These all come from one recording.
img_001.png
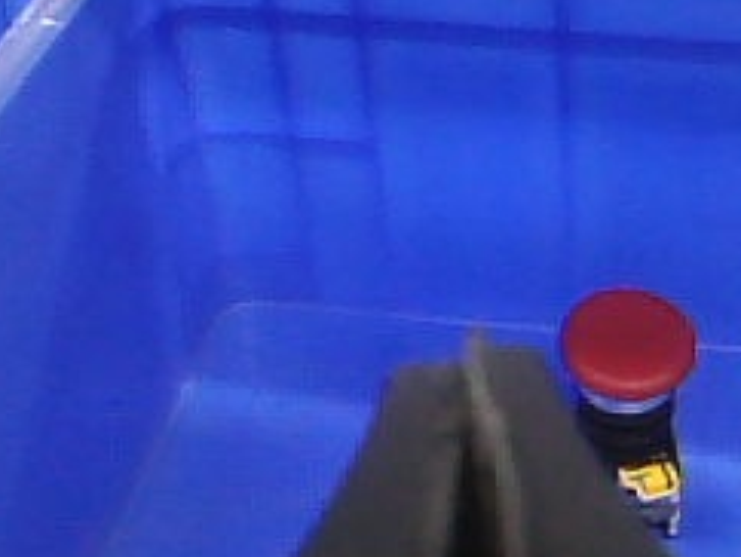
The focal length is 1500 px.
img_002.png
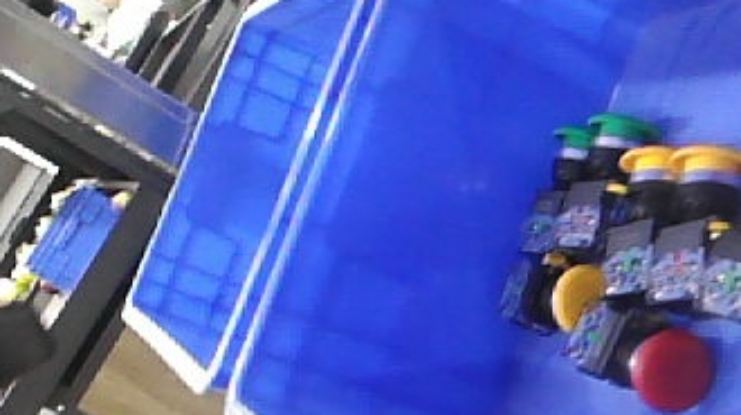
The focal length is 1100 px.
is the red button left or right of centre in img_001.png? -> right
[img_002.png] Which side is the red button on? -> right
